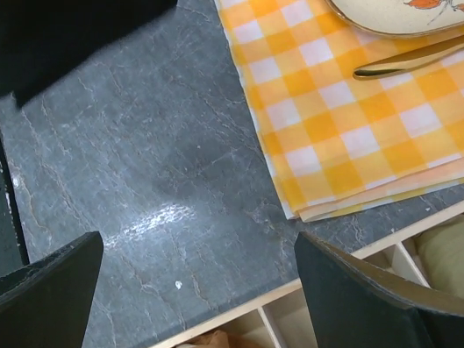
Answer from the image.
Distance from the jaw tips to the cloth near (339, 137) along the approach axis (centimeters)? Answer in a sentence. The gripper's remaining advance to be level with the cloth near (339, 137) is 15.7 cm.
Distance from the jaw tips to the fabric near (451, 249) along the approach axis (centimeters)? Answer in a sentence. The gripper's remaining advance to be level with the fabric near (451, 249) is 4.5 cm.
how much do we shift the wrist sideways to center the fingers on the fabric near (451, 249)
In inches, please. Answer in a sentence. To line the gripper up with the fabric near (451, 249), it needs to move 7.0 in to the right.
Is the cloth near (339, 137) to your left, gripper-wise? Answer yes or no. No
